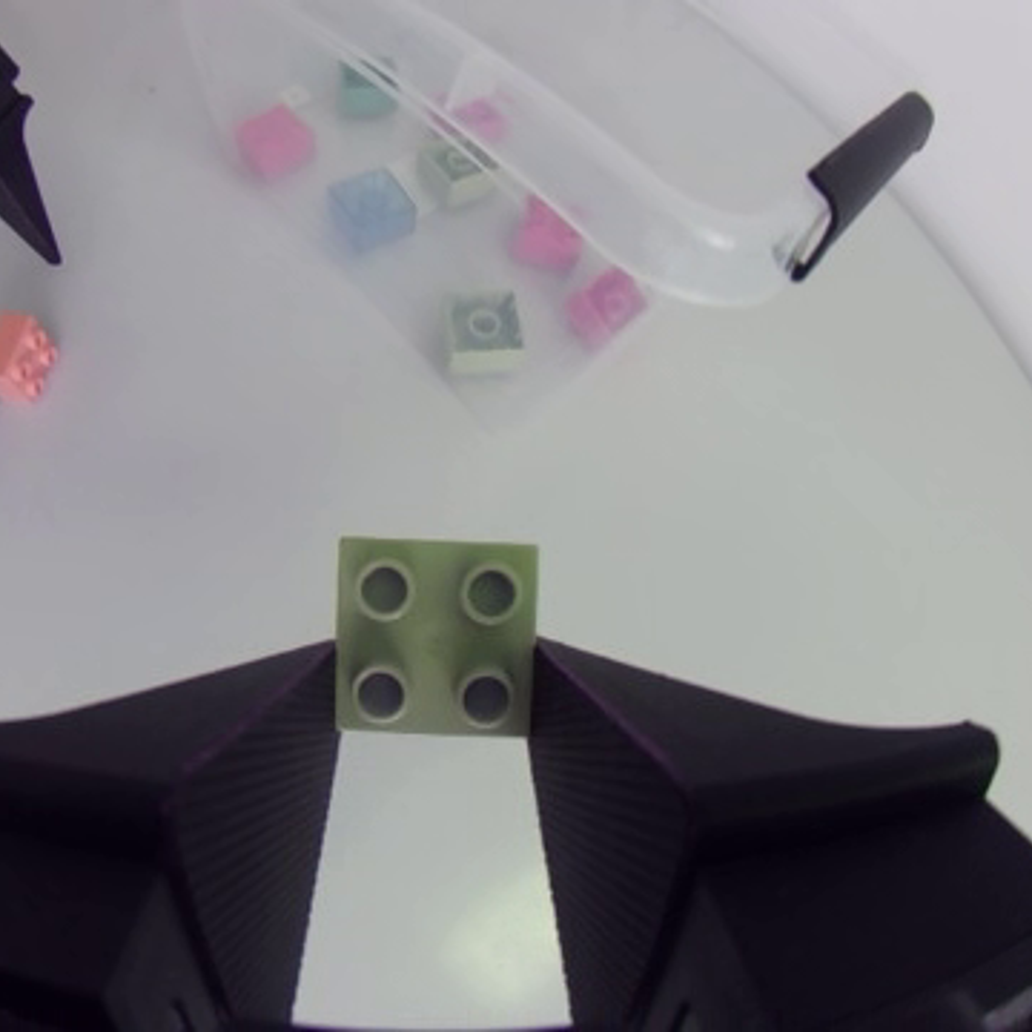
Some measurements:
[request] Find the distance between the black latch at <855, 156> and the camera. Give it in cm. Just the number.
[reply] 11.9
[request] Find the distance between the lime brick at <442, 632> and the camera. Give it in cm. Just the number.
[reply] 9.9
[request] The lime brick at <442, 632> — how wide is it in reality in cm? Just the number.
[reply] 3.1
[request] Quick check: how far is the lime brick at <442, 632> from the black latch at <855, 156> in cm? Just the number.
[reply] 14.3
